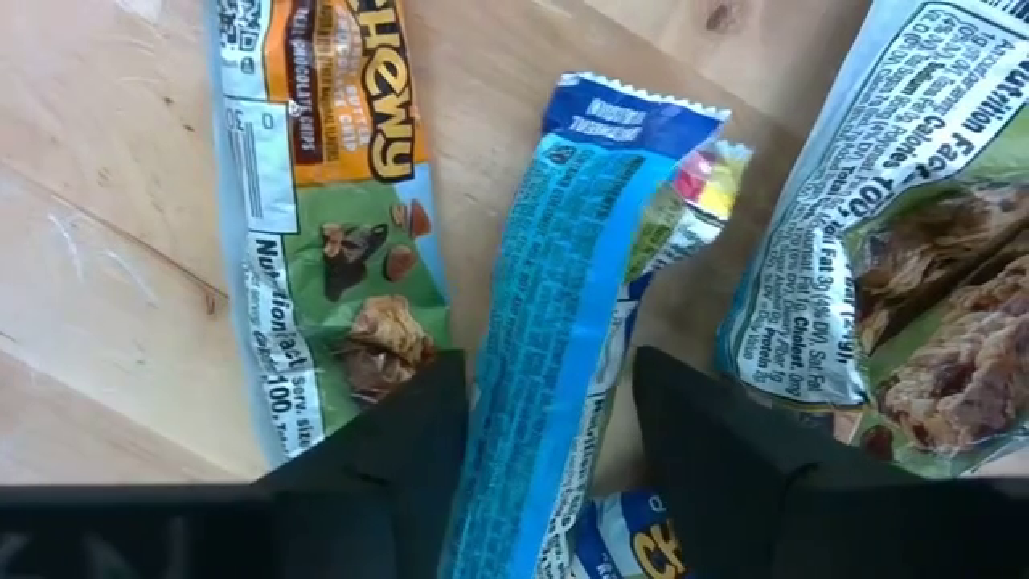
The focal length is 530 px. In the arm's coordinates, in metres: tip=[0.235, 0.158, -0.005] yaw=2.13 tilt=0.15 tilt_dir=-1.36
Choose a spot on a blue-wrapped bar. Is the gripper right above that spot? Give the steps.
Blue-wrapped bar: at (553, 306)
Going straight down, the gripper lands at: (563, 377)
Gap right in the image ≈ 0.000 m
Gap up in the image ≈ 0.024 m
Image right, in the arm's axes = (cos(yaw), sin(yaw)) = (cos(2.13), sin(2.13)) = (-0.531, 0.848)
Image up, in the arm's axes = (-sin(yaw), cos(yaw)) = (-0.848, -0.531)
Move = gap right * image right + gap up * image up = 0.000 * (-0.531, 0.848) + 0.024 * (-0.848, -0.531) = (-0.020, -0.013) m
Goal = tip + move = (0.235, 0.158) + (-0.020, -0.013) = (0.215, 0.145) m
Length of the move = sqrt((-0.020)^2 + (-0.013)^2) = 0.024 m
Lined up (within 0.02 m)? 0.024 >= 0.02, so no
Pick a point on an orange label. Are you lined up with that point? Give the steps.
Orange label: at (330, 105)
Going straight down, the gripper lands at: (563, 377)
Gap right in the image ≈ -0.043 m
Gap up in the image ≈ 0.054 m
Image right, in the arm's axes = (cos(yaw), sin(yaw)) = (cos(2.13), sin(2.13)) = (-0.531, 0.848)
Image up, in the arm's axes = (-sin(yaw), cos(yaw)) = (-0.848, -0.531)
Move = gap right * image right + gap up * image up = -0.043 * (-0.531, 0.848) + 0.054 * (-0.848, -0.531) = (-0.023, -0.065) m
Goal = tip + move = (0.235, 0.158) + (-0.023, -0.065) = (0.212, 0.093) m
Length of the move = sqrt((-0.023)^2 + (-0.065)^2) = 0.069 m
Lined up (within 0.02 m)? 0.069 >= 0.02, so no
